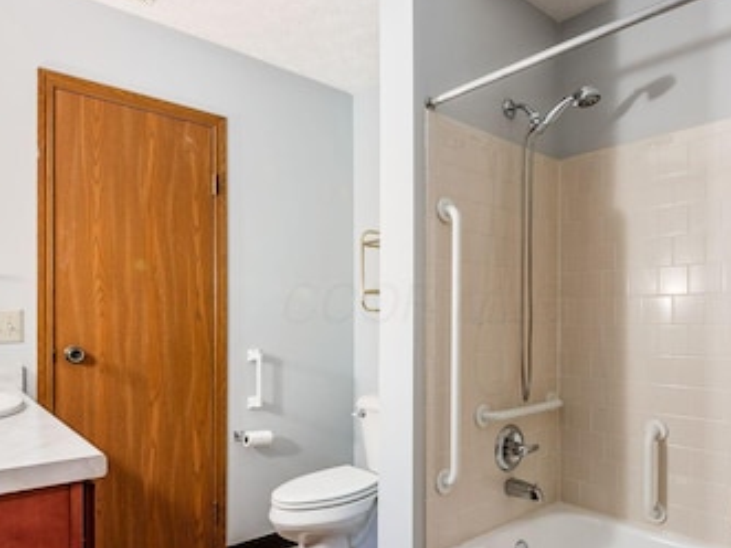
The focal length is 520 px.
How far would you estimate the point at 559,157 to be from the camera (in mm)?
2127

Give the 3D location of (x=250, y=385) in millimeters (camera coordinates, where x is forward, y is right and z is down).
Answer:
(2538, -521, 537)

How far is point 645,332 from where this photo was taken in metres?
1.79

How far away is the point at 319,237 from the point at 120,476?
139cm

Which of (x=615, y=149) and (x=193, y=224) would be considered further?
(x=193, y=224)

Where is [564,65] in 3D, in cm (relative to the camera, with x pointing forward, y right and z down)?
(214, 84, -86)

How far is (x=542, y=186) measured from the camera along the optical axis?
2.07m

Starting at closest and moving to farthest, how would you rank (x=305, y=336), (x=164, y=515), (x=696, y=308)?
(x=696, y=308), (x=164, y=515), (x=305, y=336)

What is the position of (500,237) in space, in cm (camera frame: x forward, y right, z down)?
(189, 51, -13)

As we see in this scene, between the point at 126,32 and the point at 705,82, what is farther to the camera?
the point at 126,32

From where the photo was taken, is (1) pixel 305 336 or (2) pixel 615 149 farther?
(1) pixel 305 336

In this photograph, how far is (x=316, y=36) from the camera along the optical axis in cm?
243

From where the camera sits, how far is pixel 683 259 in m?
1.71

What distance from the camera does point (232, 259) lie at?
2519 mm

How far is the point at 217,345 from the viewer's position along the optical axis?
8.04 ft

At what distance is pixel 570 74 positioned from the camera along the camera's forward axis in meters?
2.11

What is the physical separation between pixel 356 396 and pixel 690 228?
1848 mm

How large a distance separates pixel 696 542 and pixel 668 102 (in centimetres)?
152

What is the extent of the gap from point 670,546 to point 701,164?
1301 millimetres

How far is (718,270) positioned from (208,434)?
2.14 m

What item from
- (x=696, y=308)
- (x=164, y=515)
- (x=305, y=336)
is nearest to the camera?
(x=696, y=308)

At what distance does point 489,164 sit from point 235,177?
1245mm

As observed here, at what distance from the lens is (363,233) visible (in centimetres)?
288
